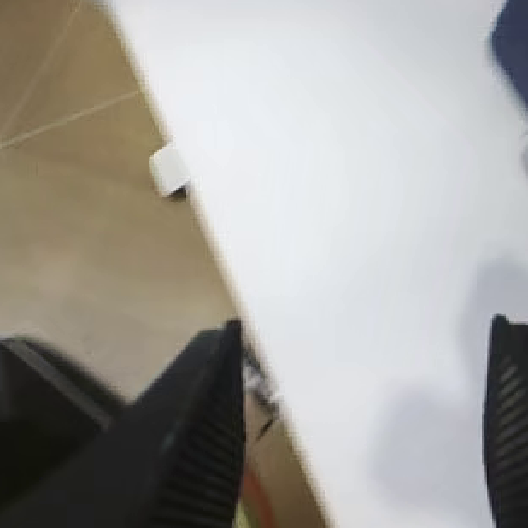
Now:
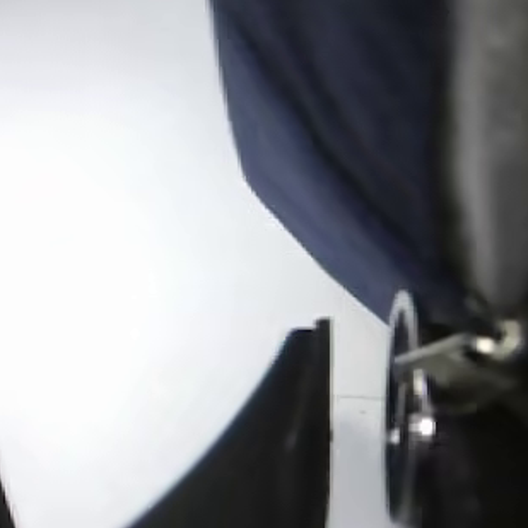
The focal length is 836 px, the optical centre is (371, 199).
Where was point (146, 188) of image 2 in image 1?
[324, 94]
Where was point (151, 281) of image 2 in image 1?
[334, 162]
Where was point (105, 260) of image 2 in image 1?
[298, 146]
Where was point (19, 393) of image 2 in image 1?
[243, 240]
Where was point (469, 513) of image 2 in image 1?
on the gripper
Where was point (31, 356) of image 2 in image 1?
[249, 214]
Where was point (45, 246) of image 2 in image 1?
[251, 135]
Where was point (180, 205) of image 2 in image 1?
[352, 107]
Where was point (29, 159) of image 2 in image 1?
[233, 71]
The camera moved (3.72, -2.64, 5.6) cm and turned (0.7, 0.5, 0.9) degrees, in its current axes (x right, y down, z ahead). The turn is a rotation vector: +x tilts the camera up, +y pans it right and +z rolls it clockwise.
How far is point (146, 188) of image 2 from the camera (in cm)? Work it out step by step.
Same point in image 1: (324, 94)
Lens distortion: small
With the camera's turn undone = (324, 94) rotated by (-0.7, -0.5, -0.9) degrees = (315, 105)
Parallax in x = 315 − 146 = 169 px
Pixels from centre = 315 − 371 = -56 px
Depth = (focal length × move right − pixels from centre × move ahead) ÷ parallax = (836 × 3.72 − (-56) × 5.6) ÷ 169 = (3109.92 − (-313.6)) ÷ 169 = 3423.52 ÷ 169 = 20.3 cm
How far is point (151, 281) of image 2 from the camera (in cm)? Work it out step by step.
Same point in image 1: (334, 162)
Lens distortion: small
With the camera's turn undone = (334, 162) rotated by (-0.7, -0.5, -0.9) degrees = (326, 173)
Parallax in x = 326 − 151 = 175 px
Pixels from centre = 326 − 371 = -45 px
Depth = (focal length × move right − pixels from centre × move ahead) ÷ parallax = (836 × 3.72 − (-45) × 5.6) ÷ 175 = (3109.92 − (-252)) ÷ 175 = 3361.92 ÷ 175 = 19.2 cm
